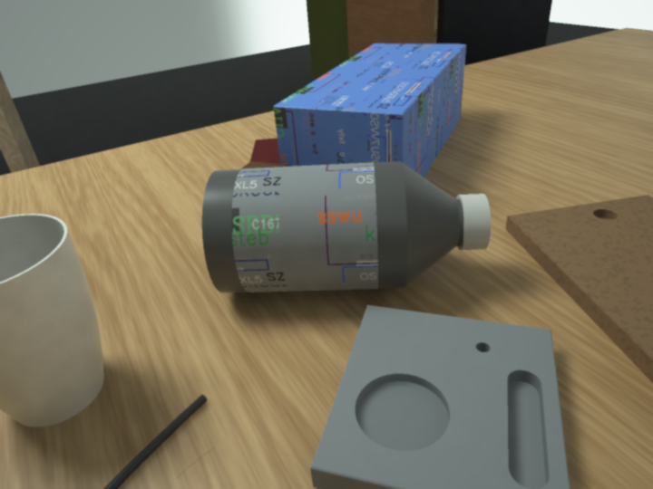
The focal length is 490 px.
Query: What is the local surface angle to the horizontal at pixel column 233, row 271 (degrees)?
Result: 84°.
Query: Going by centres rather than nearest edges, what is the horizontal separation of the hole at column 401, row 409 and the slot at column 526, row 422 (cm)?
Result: 4.6 cm.
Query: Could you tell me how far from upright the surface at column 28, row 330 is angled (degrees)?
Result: 3°.
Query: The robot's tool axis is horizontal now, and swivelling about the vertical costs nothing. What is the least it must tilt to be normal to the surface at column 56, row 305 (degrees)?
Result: 2°.
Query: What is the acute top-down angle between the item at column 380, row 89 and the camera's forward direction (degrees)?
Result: 26°.
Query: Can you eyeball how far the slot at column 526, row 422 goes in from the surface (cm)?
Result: 0.7 cm.
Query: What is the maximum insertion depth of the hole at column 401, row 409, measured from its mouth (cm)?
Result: 0.5 cm.
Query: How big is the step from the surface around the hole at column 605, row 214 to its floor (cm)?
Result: 0.6 cm.
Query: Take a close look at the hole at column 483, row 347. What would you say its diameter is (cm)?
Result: 0.6 cm.
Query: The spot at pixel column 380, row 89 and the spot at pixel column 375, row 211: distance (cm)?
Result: 15.7 cm.
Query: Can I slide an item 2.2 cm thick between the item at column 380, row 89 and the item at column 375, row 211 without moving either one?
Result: Yep.
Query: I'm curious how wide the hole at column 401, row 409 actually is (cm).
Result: 3.7 cm.
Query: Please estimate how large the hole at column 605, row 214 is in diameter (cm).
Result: 1.4 cm.
